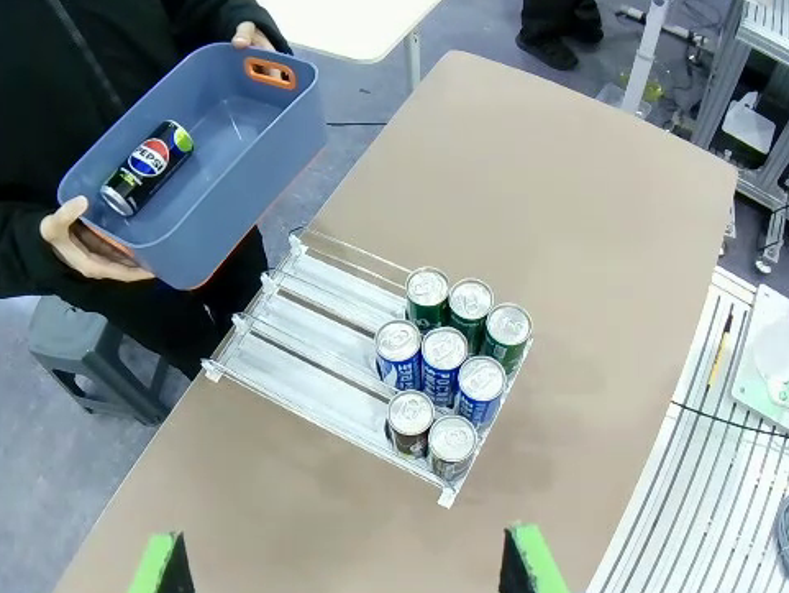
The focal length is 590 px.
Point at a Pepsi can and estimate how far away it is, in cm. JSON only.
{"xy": [481, 380], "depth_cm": 61.9}
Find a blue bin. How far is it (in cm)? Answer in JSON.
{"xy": [230, 191], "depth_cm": 56.4}
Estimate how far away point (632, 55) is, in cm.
221.1
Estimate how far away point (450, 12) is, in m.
2.427
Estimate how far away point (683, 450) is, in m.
0.823
